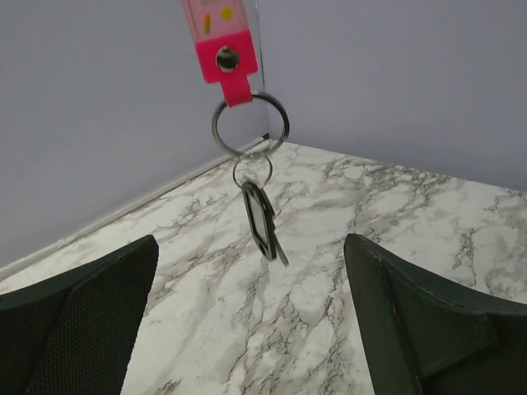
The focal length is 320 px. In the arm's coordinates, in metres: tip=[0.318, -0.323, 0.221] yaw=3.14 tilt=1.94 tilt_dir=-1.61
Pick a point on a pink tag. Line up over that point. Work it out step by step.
Pink tag: pixel (218, 22)
Where the gripper would land: below the image
Gap right in the image ≈ 0.000 m
Gap up in the image ≈ -0.010 m, after correcting for the viewing angle (in raw pixels, the point is above the landing spot)
Image right, in the arm's axes = (cos(yaw), sin(yaw)) = (cos(3.14), sin(3.14)) = (-1.000, 0.002)
Image up, in the arm's axes = (-sin(yaw), cos(yaw)) = (-0.002, -1.000)
Move = gap right × image right + gap up × image up = 0.000 × (-1.000, 0.002) + (-0.010) × (-0.002, -1.000) = (0.000, 0.010) m
New position = tip + move = (0.318, -0.323) + (0.000, 0.010) = (0.318, -0.313) m
Length of the move = √(0.000² + 0.010²) = 0.010 m
Lined up before the move (within 0.02 m)? 0.010 < 0.02, so yes
